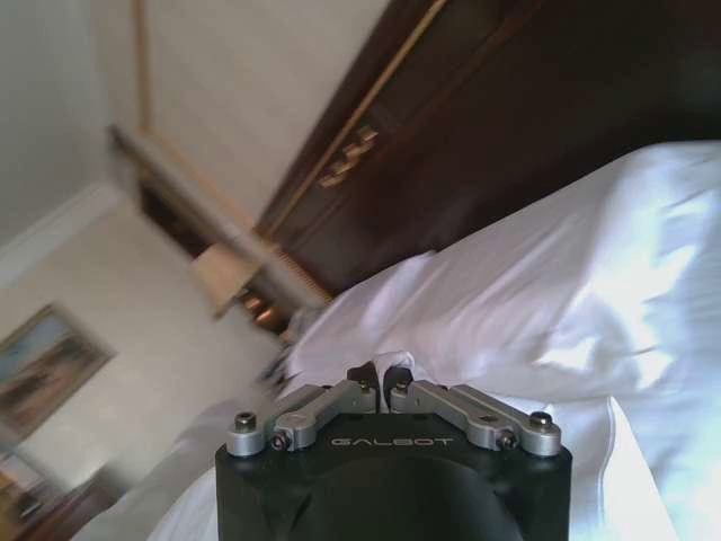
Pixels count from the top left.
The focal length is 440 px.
what depth is the surface at (702, 38) at
A) 1.0m B) 0.7m
B
How far into the scene is the surface at (58, 260), counting from the camera?
A) 2.3m B) 4.1m
B
what's the real distance the surface at (702, 38) to the surface at (58, 260)
A) 8.0m B) 4.7m
B
